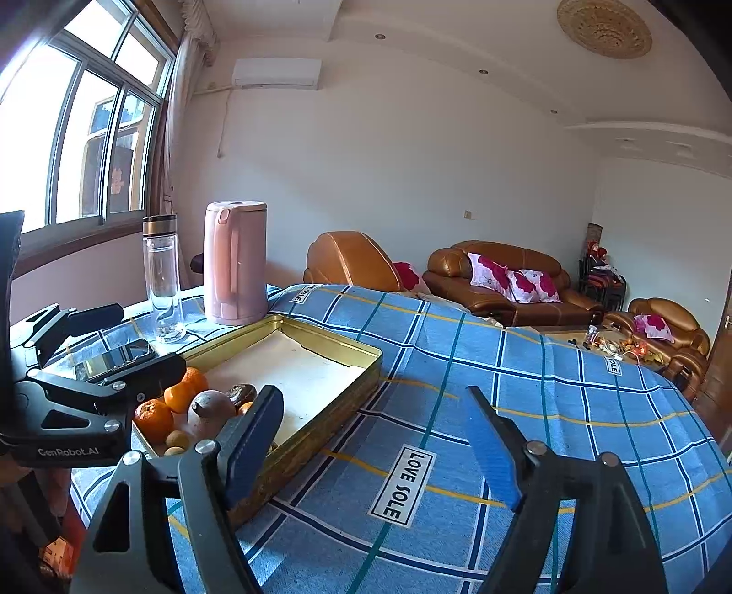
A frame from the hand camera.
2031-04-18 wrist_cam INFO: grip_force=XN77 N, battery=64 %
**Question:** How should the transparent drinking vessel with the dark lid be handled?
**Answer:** Grasp it gently around the body and keep it upright.

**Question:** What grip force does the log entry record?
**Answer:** XN77 N

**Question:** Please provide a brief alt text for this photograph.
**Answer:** Robot grippers at a table in a living room

**Question:** Tell me which of the spot at column 175, row 123 and the fruit at pixel column 208, row 411 is more distant from the lens.
**Answer:** spot at column 175, row 123

**Question:** How far does the spot at column 294, row 365 sit from the fruit at pixel column 208, row 411, in m? Leave out the unit.
**Answer:** 0.18

**Question:** Estimate, in the real 3D scene, the distance from the spot at column 549, row 211 to the tray at pixel column 348, row 347. [m] Leave out the unit.
**Answer:** 3.79

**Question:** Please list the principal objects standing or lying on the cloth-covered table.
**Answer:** Pink kettle, clear bottle, tray of produce

